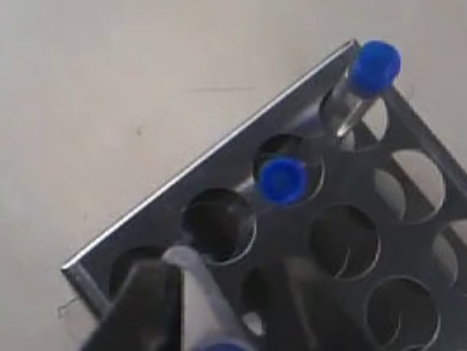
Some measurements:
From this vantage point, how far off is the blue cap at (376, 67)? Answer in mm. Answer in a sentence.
In camera coordinates, the blue cap at (376, 67) has a depth of 221mm.
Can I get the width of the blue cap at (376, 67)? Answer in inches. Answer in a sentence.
The blue cap at (376, 67) has a width of 0.4in.
